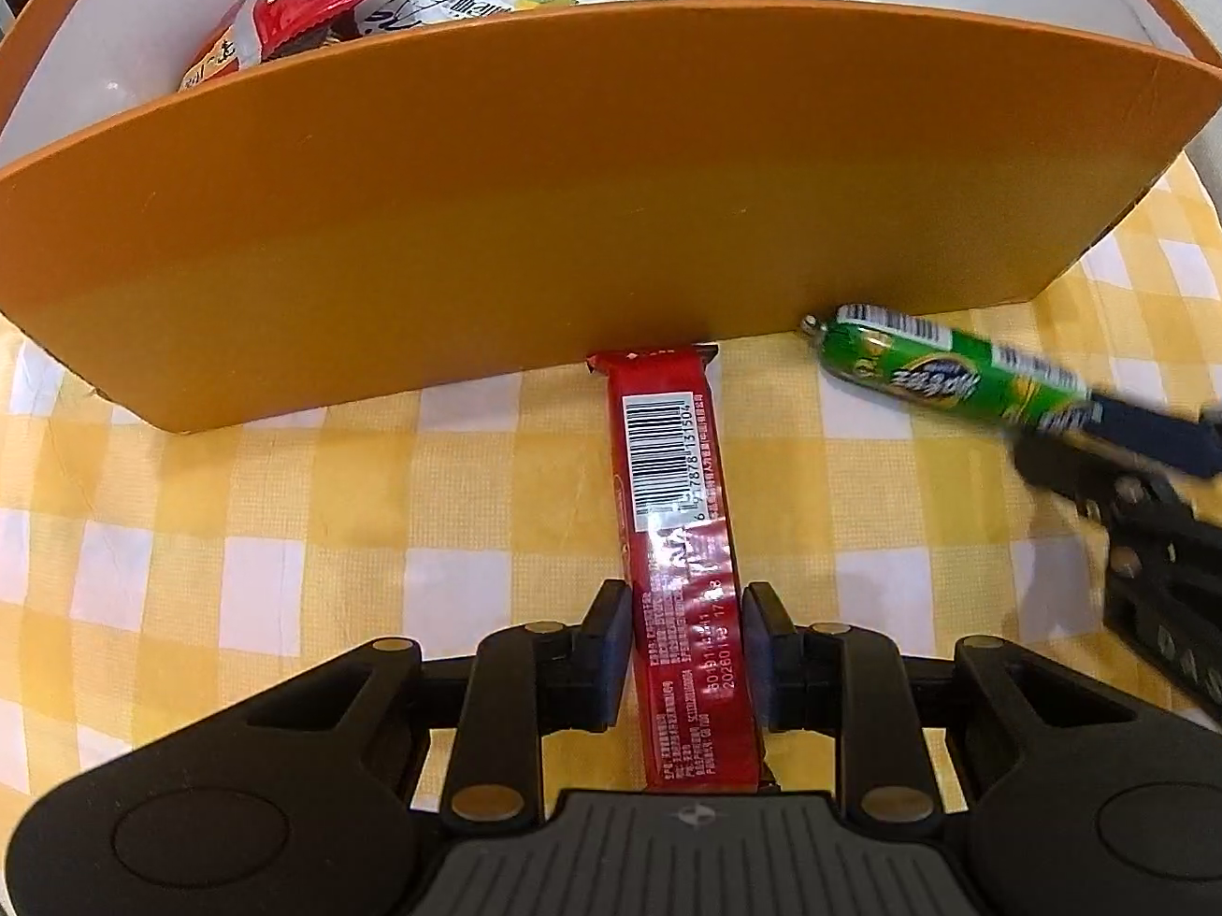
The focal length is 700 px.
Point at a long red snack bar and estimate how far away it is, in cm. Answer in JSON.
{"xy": [668, 474], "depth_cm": 15.7}
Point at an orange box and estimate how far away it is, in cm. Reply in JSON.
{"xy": [460, 200], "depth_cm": 11.3}
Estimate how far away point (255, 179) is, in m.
0.091
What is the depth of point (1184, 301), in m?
0.228
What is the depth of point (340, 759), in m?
0.062
